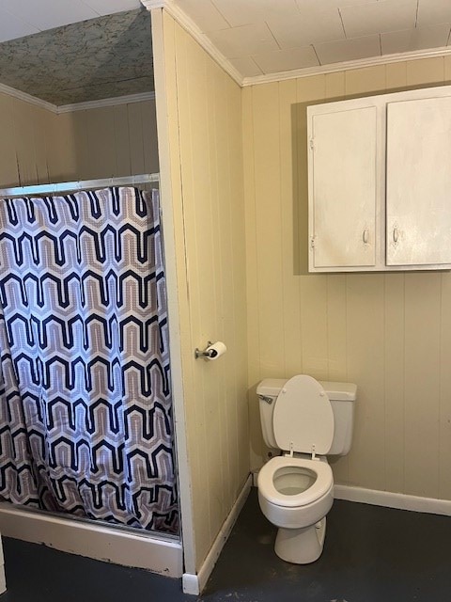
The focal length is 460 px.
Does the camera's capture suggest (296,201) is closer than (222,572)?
No

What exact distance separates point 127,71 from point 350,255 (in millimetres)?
1397

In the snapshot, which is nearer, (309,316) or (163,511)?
(163,511)

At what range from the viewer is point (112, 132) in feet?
8.69

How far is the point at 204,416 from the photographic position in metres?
2.04

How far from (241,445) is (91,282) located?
126 centimetres

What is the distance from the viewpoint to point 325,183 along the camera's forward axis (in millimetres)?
2156

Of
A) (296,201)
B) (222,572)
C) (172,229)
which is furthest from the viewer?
(296,201)

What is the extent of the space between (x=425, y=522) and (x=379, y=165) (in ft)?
5.89

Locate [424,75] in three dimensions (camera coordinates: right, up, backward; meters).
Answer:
(0.94, 1.06, -2.18)

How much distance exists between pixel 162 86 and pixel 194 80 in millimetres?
277

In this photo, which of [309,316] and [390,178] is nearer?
[390,178]

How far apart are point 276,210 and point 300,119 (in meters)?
0.47

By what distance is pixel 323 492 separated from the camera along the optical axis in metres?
2.00

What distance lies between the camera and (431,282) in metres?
2.27

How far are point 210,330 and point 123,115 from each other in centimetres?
140

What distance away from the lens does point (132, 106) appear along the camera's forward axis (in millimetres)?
2611

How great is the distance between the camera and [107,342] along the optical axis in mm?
1982

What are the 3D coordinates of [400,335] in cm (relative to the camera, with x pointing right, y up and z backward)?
(90, -18, -236)

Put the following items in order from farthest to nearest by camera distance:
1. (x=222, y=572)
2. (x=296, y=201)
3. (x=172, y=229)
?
(x=296, y=201) > (x=222, y=572) > (x=172, y=229)

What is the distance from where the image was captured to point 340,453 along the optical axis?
2.38 metres

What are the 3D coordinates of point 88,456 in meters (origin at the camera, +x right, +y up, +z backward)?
(-0.63, -0.71, -2.11)

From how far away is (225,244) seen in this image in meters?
2.26
